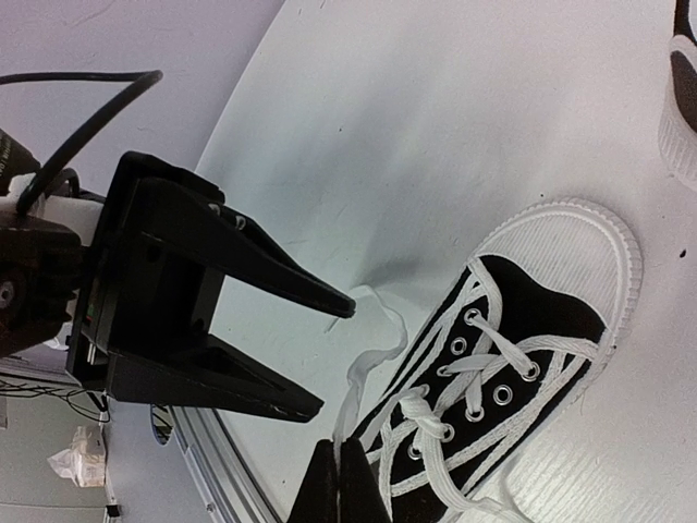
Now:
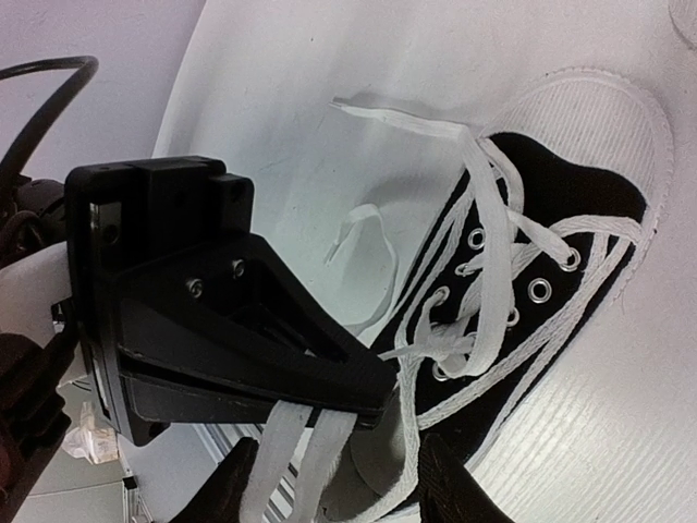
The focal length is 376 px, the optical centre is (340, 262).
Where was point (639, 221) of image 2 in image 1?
[596, 341]
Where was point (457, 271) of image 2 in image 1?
[438, 372]
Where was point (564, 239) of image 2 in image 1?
[528, 354]
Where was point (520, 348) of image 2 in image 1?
[480, 439]
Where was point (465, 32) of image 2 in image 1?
[475, 145]
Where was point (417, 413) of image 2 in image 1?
[391, 483]
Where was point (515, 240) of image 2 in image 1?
[489, 351]
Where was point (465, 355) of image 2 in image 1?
[436, 441]
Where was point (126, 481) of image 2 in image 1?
[110, 508]
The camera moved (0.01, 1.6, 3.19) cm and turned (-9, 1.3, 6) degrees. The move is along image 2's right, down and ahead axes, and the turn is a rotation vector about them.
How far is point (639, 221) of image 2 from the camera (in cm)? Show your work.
In image 1: (596, 341)
Lens distortion: too large to triangulate
Estimated depth ≈ 10.5 cm
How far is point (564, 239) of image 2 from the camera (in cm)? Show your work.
In image 1: (528, 354)
Lens distortion: too large to triangulate
Estimated depth ≈ 11.6 cm
